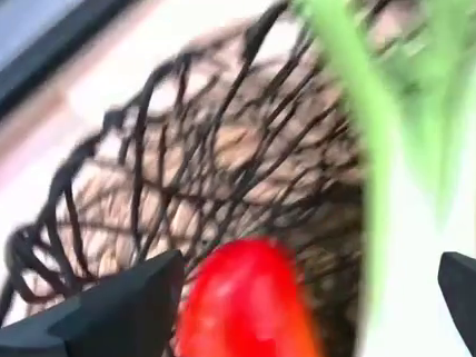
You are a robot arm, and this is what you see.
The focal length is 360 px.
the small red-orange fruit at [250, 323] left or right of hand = left
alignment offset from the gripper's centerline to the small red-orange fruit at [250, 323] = 2 cm to the left and 4 cm down
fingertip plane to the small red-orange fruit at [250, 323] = 3 cm
